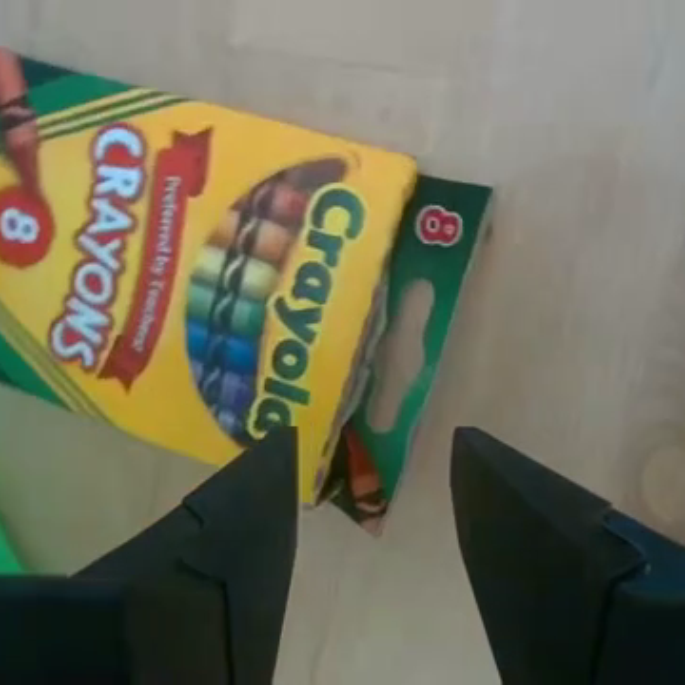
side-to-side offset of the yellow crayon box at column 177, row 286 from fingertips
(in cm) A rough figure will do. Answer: left by 4 centimeters
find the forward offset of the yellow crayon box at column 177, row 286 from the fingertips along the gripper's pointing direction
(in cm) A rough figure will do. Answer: 3 centimeters
